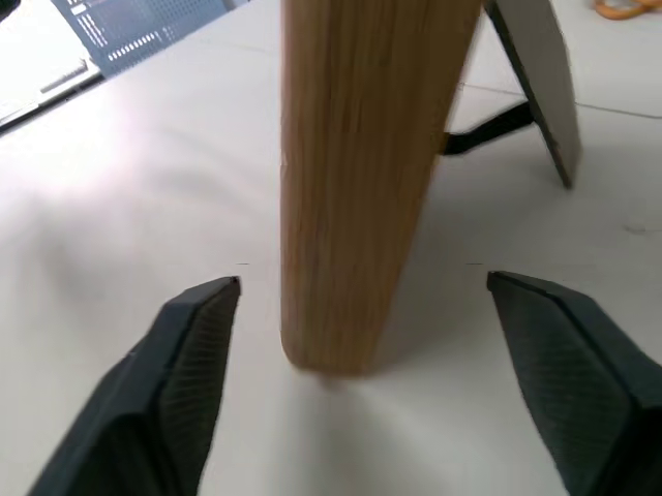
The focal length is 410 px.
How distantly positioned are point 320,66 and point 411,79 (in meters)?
0.02

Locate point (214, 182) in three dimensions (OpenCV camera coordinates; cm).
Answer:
(-7.1, -4.1, 26.0)

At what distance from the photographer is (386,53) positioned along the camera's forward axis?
0.08 meters

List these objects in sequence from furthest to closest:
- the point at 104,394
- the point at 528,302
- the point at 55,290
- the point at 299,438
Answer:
the point at 55,290
the point at 299,438
the point at 528,302
the point at 104,394

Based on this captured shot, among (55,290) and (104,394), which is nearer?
(104,394)

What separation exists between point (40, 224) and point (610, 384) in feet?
1.13

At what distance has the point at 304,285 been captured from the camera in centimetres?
11.1

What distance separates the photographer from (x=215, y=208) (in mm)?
237

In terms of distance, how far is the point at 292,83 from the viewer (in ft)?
0.28

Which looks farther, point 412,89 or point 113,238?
point 113,238

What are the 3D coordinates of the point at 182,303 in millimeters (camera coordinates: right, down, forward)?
(-28, 11, 78)

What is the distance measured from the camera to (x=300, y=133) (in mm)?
89

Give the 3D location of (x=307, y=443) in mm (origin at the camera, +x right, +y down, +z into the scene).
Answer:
(-5, 58, 119)

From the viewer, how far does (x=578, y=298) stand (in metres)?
0.07

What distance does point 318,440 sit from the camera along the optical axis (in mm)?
119

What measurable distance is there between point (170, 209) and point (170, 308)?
0.631 ft

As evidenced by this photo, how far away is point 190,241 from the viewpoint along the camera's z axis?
0.22m

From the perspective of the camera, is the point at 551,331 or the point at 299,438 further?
the point at 299,438

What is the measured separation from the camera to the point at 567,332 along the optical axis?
2.79 inches

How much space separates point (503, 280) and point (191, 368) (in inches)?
2.76

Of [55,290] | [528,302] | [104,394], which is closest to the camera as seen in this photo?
[104,394]

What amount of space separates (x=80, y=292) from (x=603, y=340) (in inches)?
9.06

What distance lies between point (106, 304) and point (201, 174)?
4.36 inches
